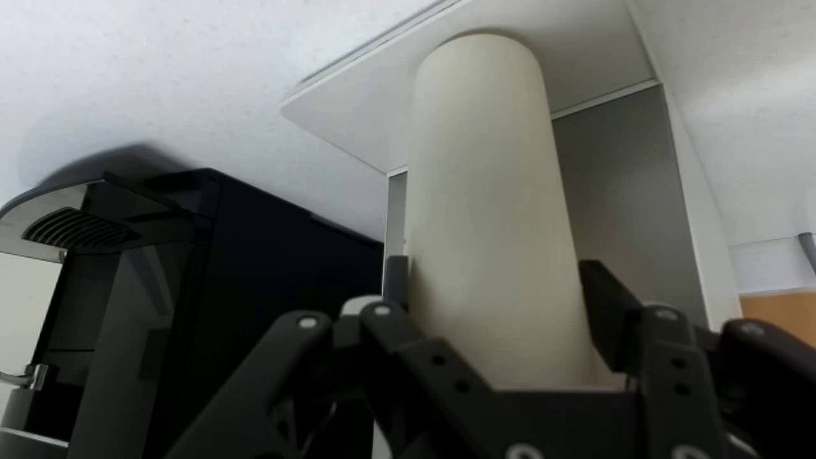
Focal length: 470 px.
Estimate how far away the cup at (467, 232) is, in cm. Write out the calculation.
Real size: about 6.0 cm
Endpoints: (404, 250), (566, 206)
Size in the image = sqrt((566 - 404)^2 + (250 - 206)^2) = 168 px
Depth = focal length * real size / size in the image = 470 * 6.0 / 168 = 16.8 cm
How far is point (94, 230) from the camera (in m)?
0.402
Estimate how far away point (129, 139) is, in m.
0.341
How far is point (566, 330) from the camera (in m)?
0.141
